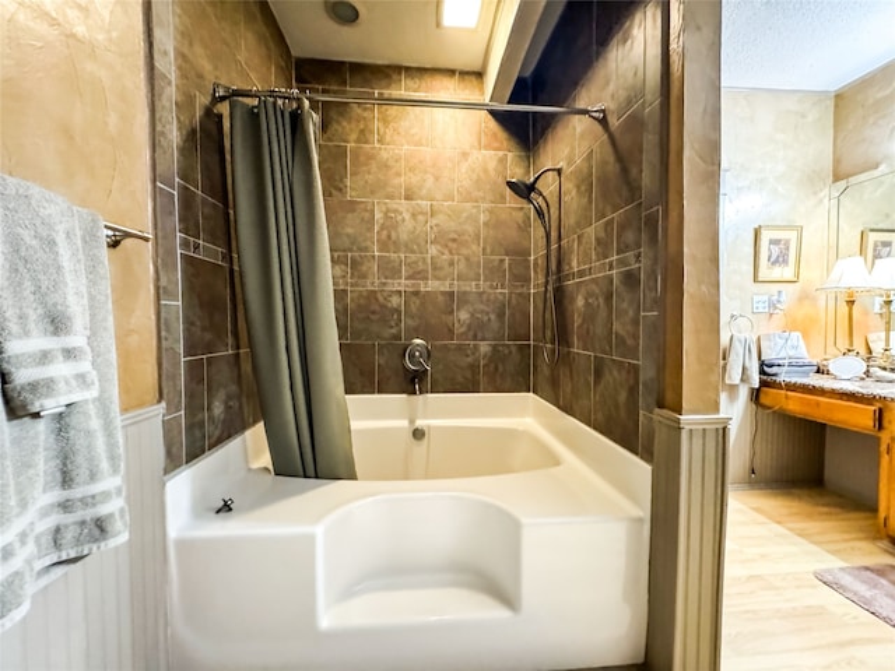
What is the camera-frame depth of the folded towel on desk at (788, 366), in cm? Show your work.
Edge pixels: (759, 368), (817, 368)
Physical span across the line of sight ≈ 37.5 cm
Apparent span = 817 - 759 = 58 px
Focal length ≈ 390 px
Depth = focal length × physical span / apparent span = 390 × 37.5 / 58 = 252.2 cm
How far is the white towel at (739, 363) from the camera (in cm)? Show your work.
Edge pixels: (745, 334), (741, 384)
Physical span across the line of sight ≈ 33.1 cm
Apparent span = √((745 - 741)² + (384 - 334)²) = 50 px
Depth = focal length × physical span / apparent span = 390 × 33.1 / 50 = 258.2 cm
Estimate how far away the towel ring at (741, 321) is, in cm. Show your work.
Edge pixels: (728, 324), (754, 324)
Physical span across the line of sight ≈ 17.6 cm
Apparent span = 754 - 728 = 26 px
Depth = focal length × physical span / apparent span = 390 × 17.6 / 26 = 264.0 cm
